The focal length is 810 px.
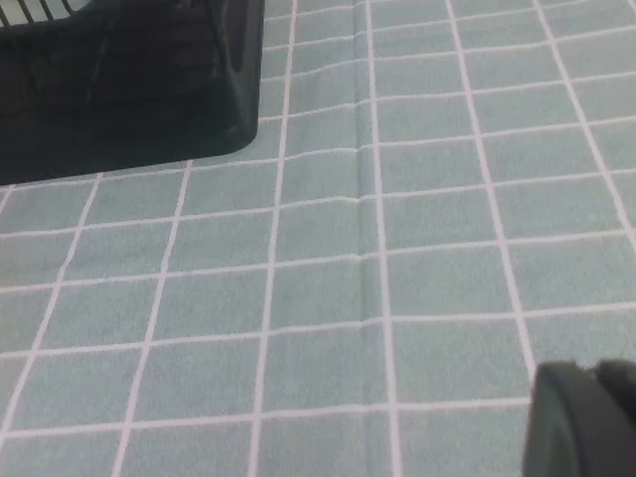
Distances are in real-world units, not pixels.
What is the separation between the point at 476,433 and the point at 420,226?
108mm

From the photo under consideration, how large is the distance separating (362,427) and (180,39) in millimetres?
260

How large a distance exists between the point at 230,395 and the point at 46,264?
126mm

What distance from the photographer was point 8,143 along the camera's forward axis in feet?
1.34

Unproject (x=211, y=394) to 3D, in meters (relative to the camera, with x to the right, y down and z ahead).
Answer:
(-0.038, 0.056, 0.288)

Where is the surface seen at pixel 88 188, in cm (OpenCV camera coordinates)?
(-11.5, -2.5, 40.2)

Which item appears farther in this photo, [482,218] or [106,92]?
[106,92]

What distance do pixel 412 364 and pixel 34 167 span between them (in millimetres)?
232

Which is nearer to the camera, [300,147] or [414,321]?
[414,321]

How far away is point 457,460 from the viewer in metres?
0.25

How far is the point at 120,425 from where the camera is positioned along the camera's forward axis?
283mm

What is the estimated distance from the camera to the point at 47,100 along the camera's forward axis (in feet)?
1.38

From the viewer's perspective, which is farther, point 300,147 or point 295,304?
point 300,147

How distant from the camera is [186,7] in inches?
18.69

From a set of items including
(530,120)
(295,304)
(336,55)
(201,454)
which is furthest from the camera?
(336,55)

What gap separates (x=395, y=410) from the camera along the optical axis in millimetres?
271

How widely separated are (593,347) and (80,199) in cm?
24.6

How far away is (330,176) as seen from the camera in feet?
1.24

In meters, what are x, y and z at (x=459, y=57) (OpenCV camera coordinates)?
(0.075, -0.097, 0.442)

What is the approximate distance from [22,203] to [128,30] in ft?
0.42

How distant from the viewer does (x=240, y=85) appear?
0.41 metres

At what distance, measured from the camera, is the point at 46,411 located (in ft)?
0.96

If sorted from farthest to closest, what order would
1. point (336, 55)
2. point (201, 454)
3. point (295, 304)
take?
point (336, 55) > point (295, 304) > point (201, 454)
